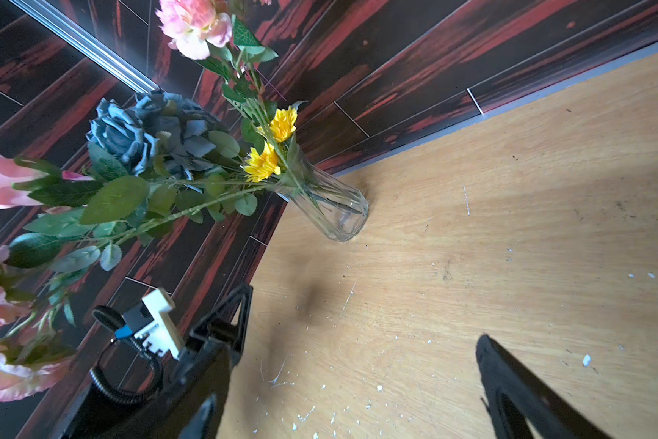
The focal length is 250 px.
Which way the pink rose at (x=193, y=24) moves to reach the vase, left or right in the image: right.
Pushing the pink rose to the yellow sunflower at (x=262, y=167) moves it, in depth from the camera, farther
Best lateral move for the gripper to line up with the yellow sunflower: left.
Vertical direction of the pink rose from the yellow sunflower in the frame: up
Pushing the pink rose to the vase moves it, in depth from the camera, farther
